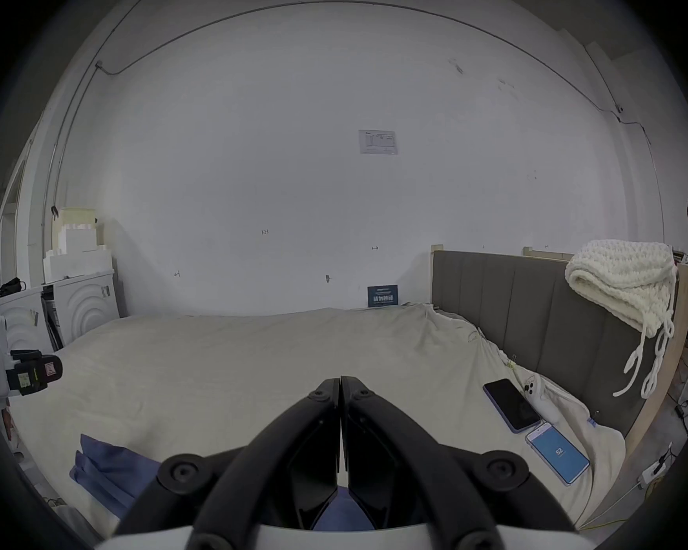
Check: point (x=272, y=162) nearer than 0.9 m to camera? Answer yes or no.
no
Point (x=177, y=428) is it farther from camera than point (x=526, y=216)? Answer yes or no.
no
distance from point (x=526, y=216) to point (x=477, y=257) (m)?
~1.063 m
is the camera less than 0.8 m away from point (x=413, y=272)
Answer yes or no.
no
How far off is point (x=488, y=248) from whoever took this picture (m)?
~1.261 m
